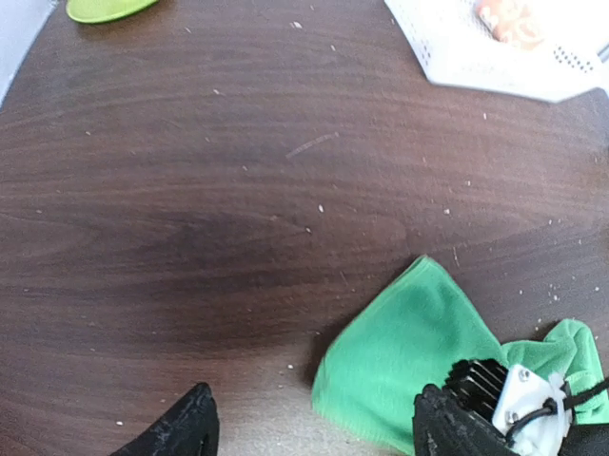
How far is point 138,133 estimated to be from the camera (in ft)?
0.820

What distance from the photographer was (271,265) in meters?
0.240

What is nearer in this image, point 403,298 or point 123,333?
point 123,333

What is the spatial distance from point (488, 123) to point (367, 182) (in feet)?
0.649

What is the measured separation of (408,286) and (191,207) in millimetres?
185

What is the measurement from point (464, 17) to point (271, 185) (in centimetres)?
44.4

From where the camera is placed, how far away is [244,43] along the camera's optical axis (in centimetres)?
30.0

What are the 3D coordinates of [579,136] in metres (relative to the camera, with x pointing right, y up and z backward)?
(0.444, 0.168, -0.386)

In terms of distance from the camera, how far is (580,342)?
0.819ft

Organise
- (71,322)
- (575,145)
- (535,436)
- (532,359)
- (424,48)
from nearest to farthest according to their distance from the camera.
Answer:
(535,436)
(71,322)
(532,359)
(424,48)
(575,145)

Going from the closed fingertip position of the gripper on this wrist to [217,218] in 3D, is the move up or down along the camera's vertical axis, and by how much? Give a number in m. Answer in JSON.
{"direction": "up", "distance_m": 0.067}

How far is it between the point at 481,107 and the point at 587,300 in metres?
0.279

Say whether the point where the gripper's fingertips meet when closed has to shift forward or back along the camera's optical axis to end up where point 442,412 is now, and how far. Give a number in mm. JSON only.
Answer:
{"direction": "back", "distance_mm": 20}

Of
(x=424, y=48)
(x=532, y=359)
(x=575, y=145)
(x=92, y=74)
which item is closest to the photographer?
(x=532, y=359)

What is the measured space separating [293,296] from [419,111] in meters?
0.234

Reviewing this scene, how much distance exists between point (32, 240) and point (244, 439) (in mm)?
241

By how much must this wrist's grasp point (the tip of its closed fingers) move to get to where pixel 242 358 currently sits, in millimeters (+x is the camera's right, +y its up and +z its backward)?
(-52, -35, -123)

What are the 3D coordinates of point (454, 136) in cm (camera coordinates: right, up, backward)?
(15.4, 11.0, -31.3)

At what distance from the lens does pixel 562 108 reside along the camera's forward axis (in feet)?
1.297

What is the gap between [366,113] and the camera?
298 mm

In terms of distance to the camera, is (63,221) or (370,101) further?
(370,101)

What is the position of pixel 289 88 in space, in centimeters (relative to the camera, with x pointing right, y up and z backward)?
(-2.2, 14.6, -29.0)

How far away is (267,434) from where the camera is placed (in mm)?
203

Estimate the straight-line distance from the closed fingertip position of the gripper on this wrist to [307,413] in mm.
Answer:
143

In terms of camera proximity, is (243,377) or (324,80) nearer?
(243,377)

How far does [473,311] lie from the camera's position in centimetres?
24.9

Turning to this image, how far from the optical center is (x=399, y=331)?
238 mm
